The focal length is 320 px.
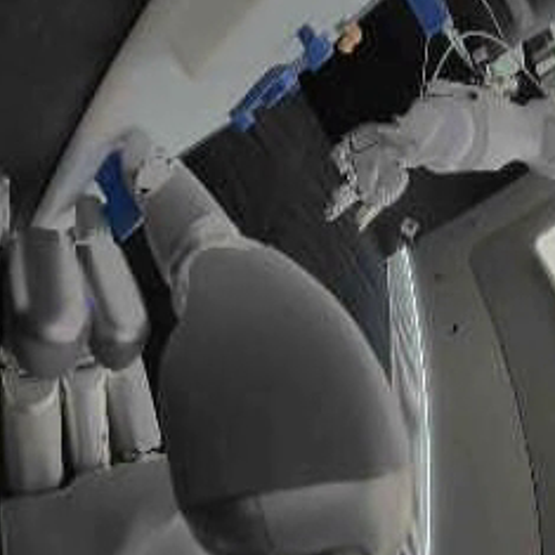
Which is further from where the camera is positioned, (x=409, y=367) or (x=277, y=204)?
(x=409, y=367)

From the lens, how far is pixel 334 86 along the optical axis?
2664mm

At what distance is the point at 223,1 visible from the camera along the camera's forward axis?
6.3cm

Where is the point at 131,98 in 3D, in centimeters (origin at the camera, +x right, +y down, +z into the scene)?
(-4.3, -4.7, 8.6)

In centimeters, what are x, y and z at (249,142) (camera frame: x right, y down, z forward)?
(-11.4, -50.4, 145.1)

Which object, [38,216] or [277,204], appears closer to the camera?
[38,216]

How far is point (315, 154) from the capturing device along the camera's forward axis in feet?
7.35

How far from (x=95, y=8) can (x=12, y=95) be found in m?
0.02

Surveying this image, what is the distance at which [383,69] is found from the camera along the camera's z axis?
8.030ft

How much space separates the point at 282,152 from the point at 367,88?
133.2 centimetres

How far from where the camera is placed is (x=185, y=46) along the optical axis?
7.0cm

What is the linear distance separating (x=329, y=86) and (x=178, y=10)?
2.96m

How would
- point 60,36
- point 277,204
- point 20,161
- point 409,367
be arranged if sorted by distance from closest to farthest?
point 60,36 → point 20,161 → point 277,204 → point 409,367

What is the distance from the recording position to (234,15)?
6.5 centimetres

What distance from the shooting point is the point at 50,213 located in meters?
0.11

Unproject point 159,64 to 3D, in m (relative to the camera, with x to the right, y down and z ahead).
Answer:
(-0.033, -0.053, 0.085)

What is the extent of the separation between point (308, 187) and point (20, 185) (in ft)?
6.19

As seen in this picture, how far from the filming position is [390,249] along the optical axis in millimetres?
3167

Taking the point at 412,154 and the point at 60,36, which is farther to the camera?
the point at 412,154

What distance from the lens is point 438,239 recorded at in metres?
2.86

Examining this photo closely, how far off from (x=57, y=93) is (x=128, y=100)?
0.03 meters

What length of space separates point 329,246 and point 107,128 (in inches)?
71.97

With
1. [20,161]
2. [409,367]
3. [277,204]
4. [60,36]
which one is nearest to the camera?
[60,36]
